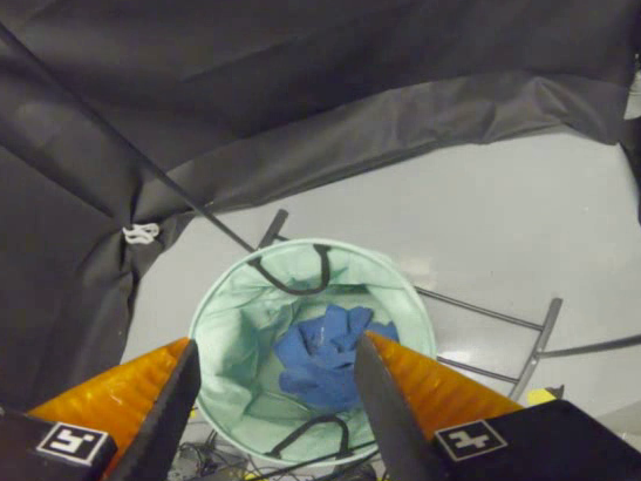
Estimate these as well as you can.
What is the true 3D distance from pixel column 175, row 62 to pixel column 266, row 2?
251 millimeters.
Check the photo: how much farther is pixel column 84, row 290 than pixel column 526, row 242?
196 millimeters.
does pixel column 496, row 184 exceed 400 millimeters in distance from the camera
Yes.
